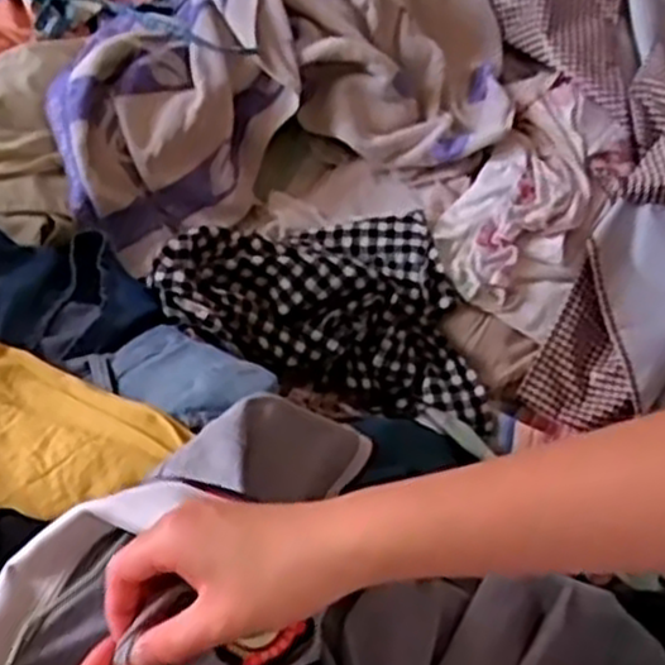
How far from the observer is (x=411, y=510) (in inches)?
15.92

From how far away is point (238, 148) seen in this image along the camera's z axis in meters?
0.94

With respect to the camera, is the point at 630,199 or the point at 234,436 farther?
the point at 630,199

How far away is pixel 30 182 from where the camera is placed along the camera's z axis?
2.781 feet

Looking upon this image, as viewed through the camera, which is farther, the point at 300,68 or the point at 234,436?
the point at 300,68

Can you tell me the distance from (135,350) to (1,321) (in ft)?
0.35

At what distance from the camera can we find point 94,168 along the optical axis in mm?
873

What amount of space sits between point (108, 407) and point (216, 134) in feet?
1.25

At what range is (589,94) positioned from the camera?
3.332 feet

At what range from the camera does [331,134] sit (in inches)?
39.13

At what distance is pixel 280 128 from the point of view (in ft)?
3.20

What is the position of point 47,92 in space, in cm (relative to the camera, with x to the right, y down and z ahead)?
(-27.7, -23.2, 88.2)

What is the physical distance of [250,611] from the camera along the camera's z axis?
40.0 centimetres

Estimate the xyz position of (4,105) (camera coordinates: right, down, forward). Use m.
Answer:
(-0.311, -0.214, 0.856)

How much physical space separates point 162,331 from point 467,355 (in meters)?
0.32

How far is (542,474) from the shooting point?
400 millimetres

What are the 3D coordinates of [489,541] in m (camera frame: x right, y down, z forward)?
(0.065, 0.089, 0.402)

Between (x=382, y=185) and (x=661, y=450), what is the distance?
2.146 ft

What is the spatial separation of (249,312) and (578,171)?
38.6 cm

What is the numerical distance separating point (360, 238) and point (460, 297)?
11.4 centimetres
